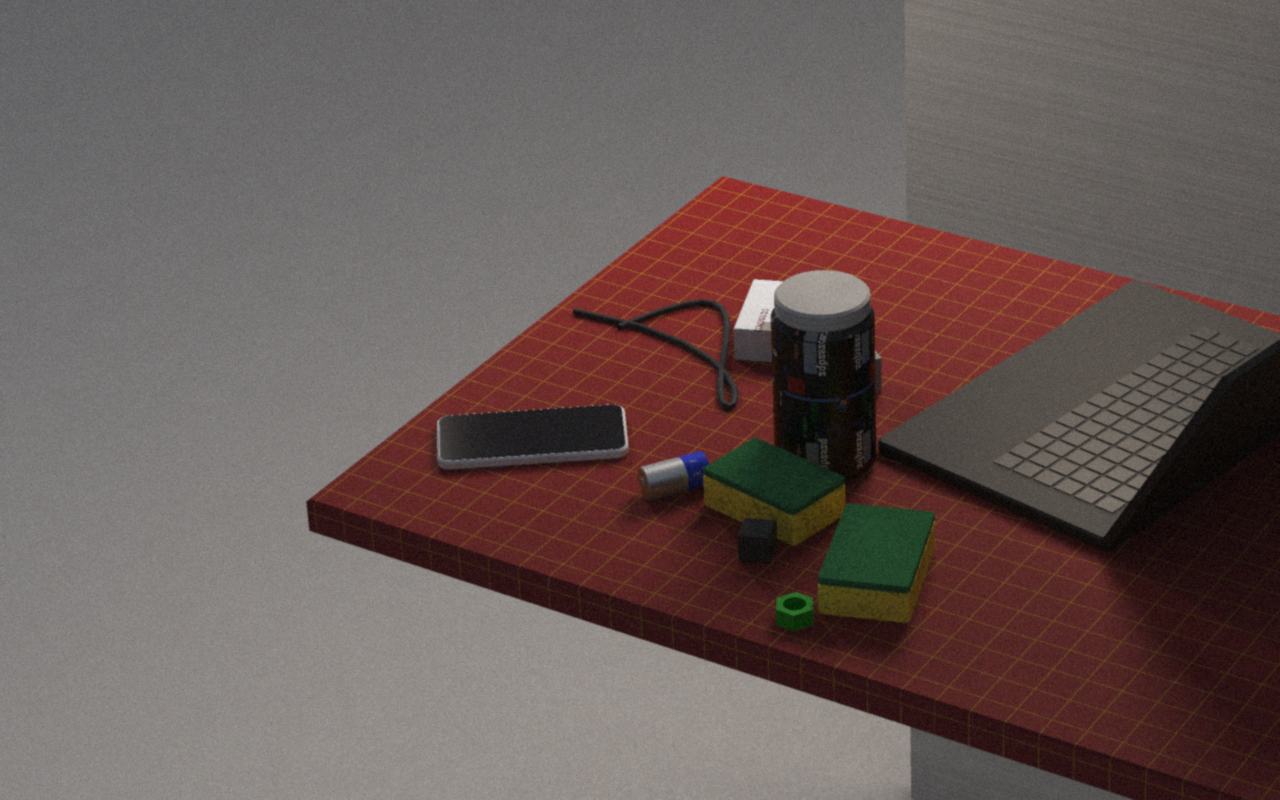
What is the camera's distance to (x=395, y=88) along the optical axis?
545.5cm

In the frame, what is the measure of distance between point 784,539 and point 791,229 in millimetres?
487

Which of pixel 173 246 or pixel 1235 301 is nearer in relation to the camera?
pixel 1235 301

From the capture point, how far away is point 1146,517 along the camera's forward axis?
2.66 meters

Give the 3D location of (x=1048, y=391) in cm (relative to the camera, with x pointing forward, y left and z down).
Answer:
(283.0, -31.5, -0.7)

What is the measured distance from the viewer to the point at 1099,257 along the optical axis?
135.68 inches

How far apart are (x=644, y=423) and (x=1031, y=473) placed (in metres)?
0.31

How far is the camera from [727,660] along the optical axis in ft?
8.53

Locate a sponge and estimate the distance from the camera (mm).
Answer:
(876, 563), 2599 mm

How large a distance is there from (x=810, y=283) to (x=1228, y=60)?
28.15 inches

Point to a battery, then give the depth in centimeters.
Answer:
(672, 476), 273.3 centimeters

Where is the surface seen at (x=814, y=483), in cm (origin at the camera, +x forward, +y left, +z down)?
(269.1, -12.8, 6.1)

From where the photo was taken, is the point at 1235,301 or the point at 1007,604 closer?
the point at 1007,604

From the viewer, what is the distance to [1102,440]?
2765 millimetres

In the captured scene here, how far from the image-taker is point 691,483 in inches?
107.88

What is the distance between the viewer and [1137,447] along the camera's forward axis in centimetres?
275.3

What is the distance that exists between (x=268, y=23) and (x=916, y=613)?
10.669ft

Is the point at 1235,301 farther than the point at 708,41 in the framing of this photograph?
No

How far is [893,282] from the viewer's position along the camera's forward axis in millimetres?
3014
